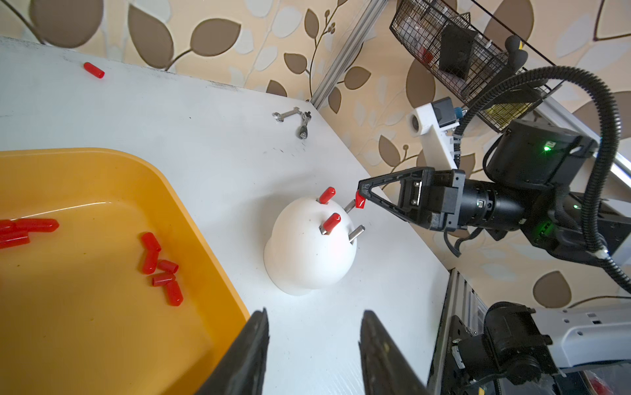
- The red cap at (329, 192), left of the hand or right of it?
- Right, as far as I can tell.
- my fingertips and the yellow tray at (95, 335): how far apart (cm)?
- Close to 20.8 cm.
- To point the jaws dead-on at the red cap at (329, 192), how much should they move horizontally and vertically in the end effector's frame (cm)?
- To line the gripper up with the red cap at (329, 192) in its own frame, it should move 1.9 cm right and 3.1 cm down.
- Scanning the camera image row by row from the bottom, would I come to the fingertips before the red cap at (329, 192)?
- Yes.
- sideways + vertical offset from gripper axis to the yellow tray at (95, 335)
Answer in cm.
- Move the gripper 18.1 cm left and 8.9 cm down.
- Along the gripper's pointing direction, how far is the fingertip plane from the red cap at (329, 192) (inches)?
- Looks like 7.2 in.
